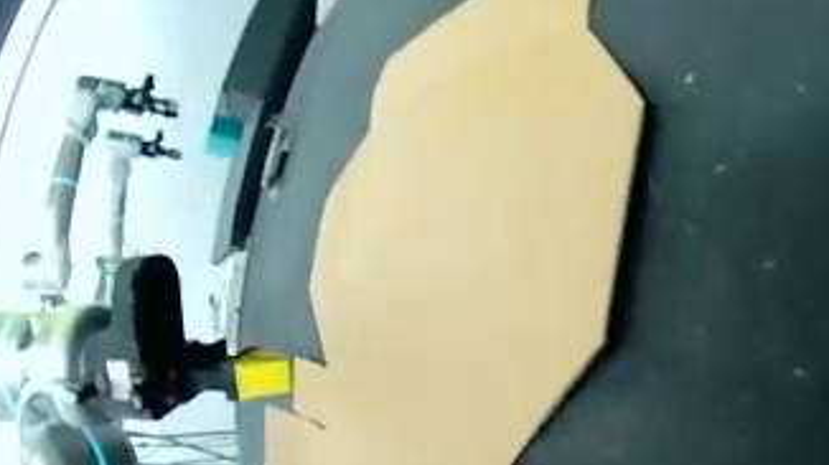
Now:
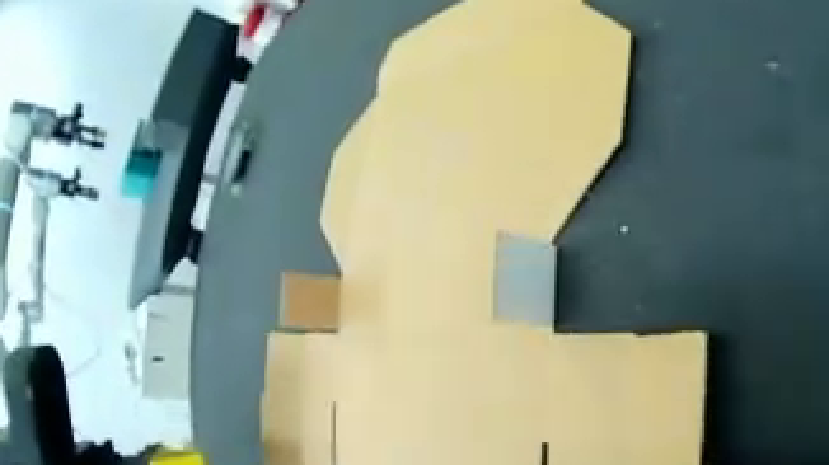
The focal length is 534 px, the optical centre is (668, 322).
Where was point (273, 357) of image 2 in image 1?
[271, 431]
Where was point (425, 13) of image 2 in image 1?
[423, 22]
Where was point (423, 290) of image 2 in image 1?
[388, 437]
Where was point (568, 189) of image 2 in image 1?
[534, 385]
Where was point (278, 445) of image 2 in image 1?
out of view
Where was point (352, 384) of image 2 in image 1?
out of view
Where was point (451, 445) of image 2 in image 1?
out of view
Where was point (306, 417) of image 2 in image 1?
out of view
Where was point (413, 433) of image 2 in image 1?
out of view
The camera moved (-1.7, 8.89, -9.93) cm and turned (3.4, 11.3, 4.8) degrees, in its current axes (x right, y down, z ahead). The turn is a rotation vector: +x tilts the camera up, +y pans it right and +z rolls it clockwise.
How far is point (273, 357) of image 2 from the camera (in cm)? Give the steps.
Match in image 1: (271, 431)
Lens distortion: too large to triangulate
Depth ≈ 32.3 cm
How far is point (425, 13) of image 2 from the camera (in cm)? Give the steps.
Match in image 1: (423, 22)
Lens distortion: too large to triangulate
Depth ≈ 32.1 cm
